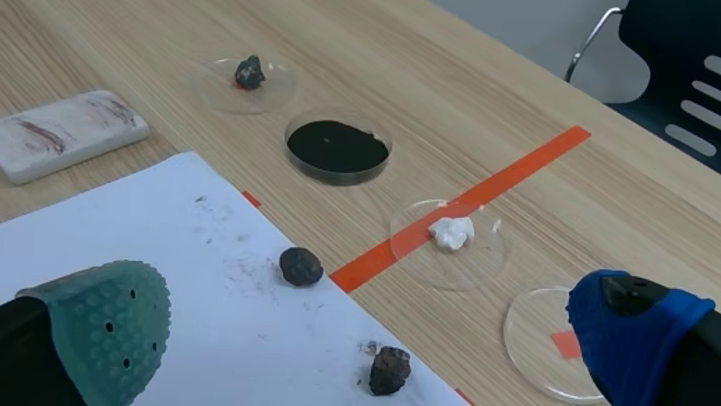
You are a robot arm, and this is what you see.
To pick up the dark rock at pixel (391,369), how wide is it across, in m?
0.02 meters
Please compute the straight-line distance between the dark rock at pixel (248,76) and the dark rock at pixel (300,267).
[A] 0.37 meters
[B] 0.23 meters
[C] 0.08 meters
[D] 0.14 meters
B
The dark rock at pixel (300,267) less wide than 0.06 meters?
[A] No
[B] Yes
B
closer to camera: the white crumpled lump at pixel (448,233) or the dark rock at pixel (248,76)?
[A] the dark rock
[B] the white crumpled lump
B
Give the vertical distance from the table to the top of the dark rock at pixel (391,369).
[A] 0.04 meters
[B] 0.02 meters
B
